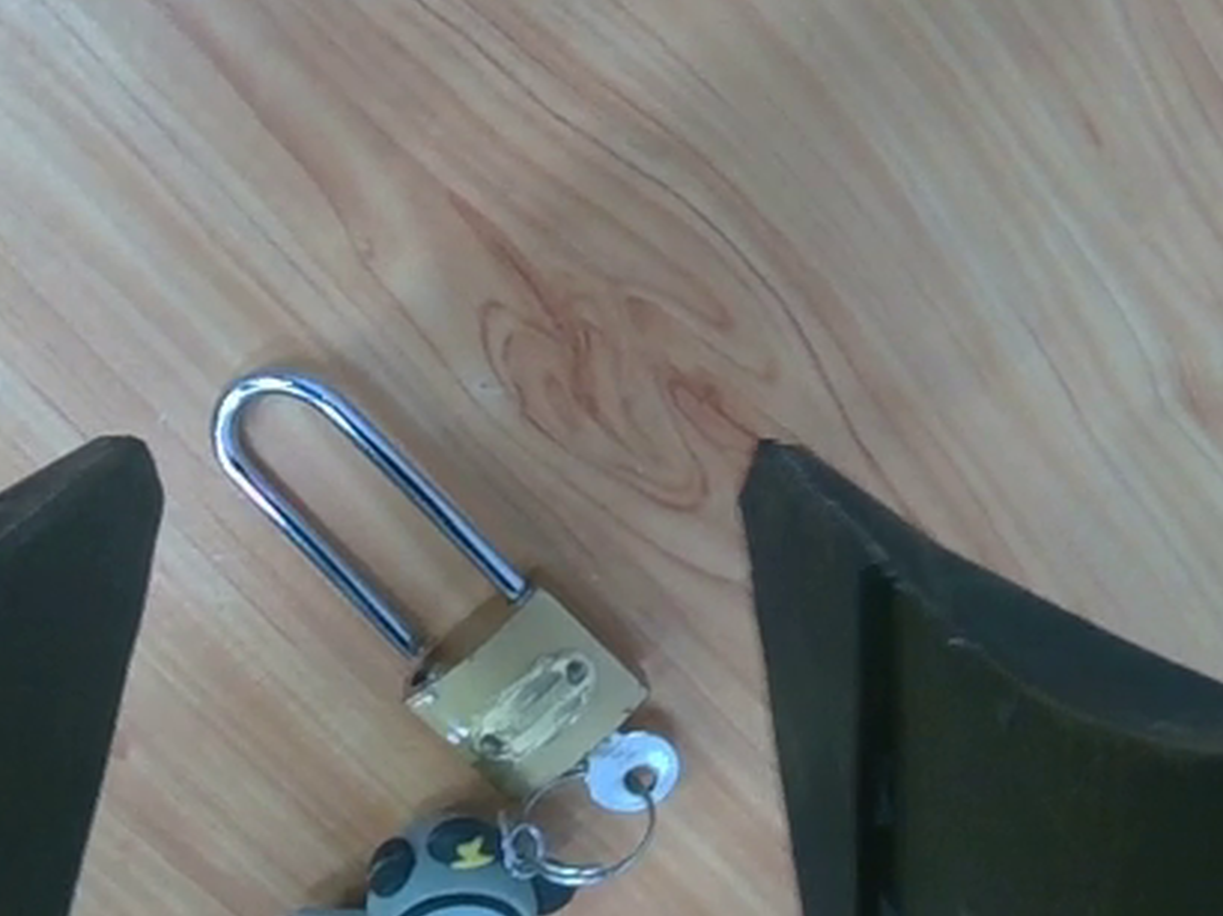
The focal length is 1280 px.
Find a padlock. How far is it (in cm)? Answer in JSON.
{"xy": [526, 690], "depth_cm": 19.8}
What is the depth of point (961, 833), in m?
0.077
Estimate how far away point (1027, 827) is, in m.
0.067
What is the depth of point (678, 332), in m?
0.194
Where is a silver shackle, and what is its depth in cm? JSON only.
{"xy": [269, 383], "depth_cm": 19.6}
